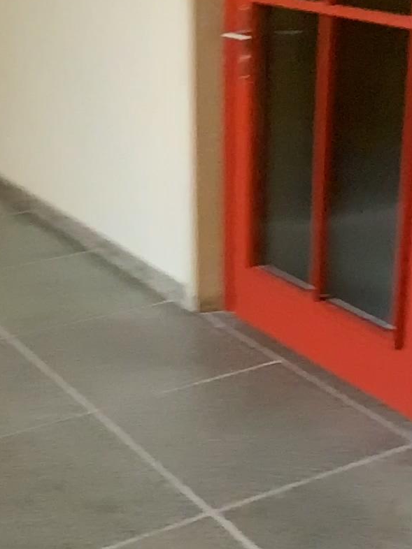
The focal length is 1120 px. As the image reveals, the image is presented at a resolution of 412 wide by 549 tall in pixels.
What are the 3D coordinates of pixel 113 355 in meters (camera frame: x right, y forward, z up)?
(-0.31, 3.70, -0.27)

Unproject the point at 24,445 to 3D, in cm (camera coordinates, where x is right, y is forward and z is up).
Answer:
(-51, 312, -48)

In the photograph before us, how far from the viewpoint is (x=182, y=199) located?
3997mm

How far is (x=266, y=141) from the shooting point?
142 inches

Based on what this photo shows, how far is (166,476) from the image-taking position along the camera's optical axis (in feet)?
9.67

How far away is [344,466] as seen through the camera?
2994 mm

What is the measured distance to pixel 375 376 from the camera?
130 inches

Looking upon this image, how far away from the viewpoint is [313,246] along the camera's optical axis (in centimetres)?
346

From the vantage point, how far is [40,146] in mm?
4996

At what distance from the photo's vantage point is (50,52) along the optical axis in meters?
4.73

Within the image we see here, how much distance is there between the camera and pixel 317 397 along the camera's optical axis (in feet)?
11.1
